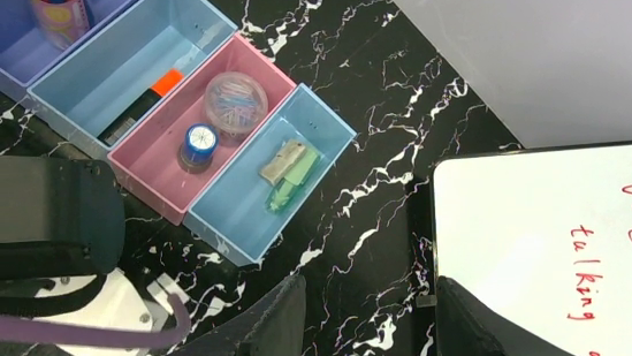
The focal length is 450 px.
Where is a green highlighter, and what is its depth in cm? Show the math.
Position in the image: (288, 189)
Edges: (270, 210), (316, 151)
Size in pixels = sqrt((316 - 270)**2 + (210 - 151)**2) = 75 px
Real size ~ 8.4 cm
Depth = focal length * real size / size in pixels = 450 * 8.4 / 75 = 50.4 cm
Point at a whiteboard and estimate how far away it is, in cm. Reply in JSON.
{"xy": [584, 242], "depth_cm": 49.9}
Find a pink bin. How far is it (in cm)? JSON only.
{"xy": [144, 161], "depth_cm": 43.5}
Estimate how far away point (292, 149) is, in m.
0.48
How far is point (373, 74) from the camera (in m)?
0.57
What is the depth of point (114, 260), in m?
0.22
